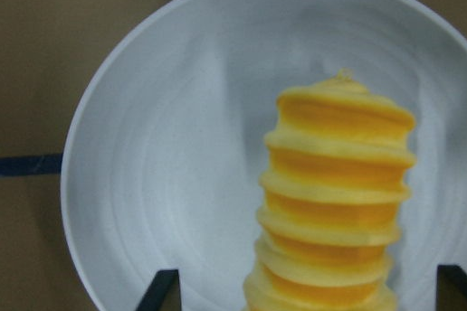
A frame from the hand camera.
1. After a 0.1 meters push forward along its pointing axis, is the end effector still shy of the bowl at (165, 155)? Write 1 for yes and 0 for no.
0
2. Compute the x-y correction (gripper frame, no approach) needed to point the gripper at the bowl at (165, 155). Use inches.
left 2.6 inches, up 1.4 inches
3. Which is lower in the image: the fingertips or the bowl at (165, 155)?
the fingertips
